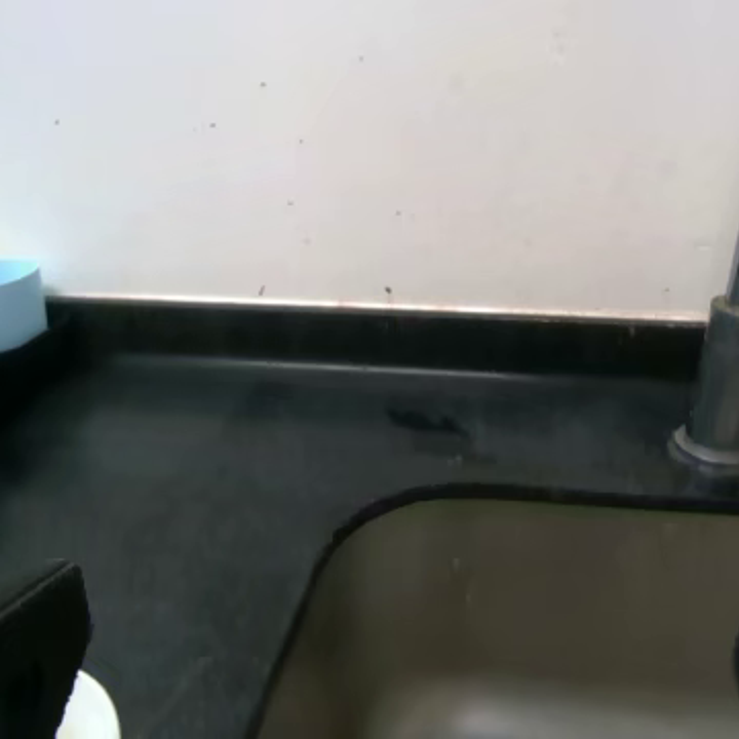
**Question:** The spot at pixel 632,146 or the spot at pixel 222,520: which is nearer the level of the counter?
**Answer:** the spot at pixel 222,520

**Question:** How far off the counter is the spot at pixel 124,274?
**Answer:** 7 cm

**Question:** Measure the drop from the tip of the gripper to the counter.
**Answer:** 17 cm

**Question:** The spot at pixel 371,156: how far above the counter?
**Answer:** 16 cm

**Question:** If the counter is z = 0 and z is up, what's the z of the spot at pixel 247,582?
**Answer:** 0 cm

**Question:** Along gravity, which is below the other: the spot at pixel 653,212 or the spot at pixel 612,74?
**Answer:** the spot at pixel 653,212

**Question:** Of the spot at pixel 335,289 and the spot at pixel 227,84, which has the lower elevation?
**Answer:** the spot at pixel 335,289

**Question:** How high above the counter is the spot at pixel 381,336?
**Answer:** 3 cm

